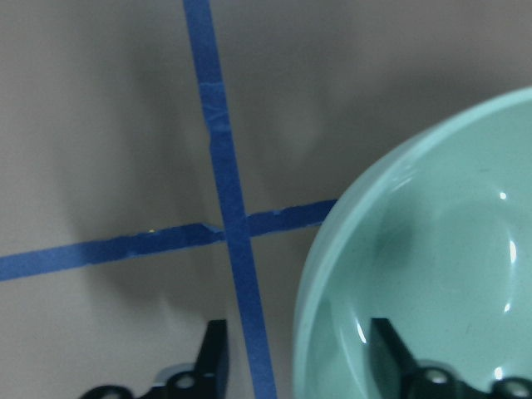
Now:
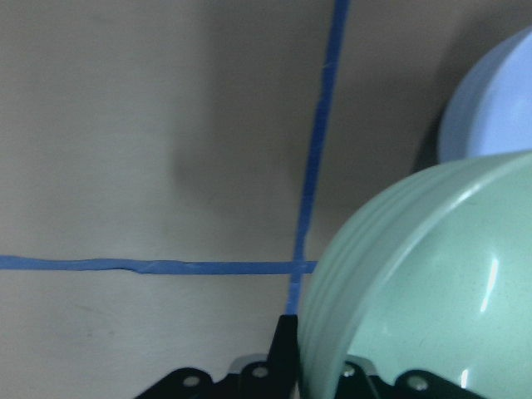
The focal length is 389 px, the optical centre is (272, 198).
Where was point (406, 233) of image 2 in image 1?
moved
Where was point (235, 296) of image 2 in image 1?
out of view
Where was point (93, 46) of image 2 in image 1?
out of view
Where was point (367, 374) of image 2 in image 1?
on the gripper
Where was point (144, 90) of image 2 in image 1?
out of view
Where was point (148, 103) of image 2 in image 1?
out of view
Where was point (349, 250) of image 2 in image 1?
moved
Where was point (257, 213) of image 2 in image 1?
out of view
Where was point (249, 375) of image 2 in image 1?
on the gripper
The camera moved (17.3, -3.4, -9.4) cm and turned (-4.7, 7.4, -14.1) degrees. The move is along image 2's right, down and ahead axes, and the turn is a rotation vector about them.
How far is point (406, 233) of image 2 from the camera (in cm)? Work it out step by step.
Same point in image 1: it moved, so can't triangulate
Depth ~ 10.5 cm
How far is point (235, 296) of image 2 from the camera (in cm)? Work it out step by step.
Same point in image 1: out of view, so can't triangulate
Depth ~ 30.9 cm
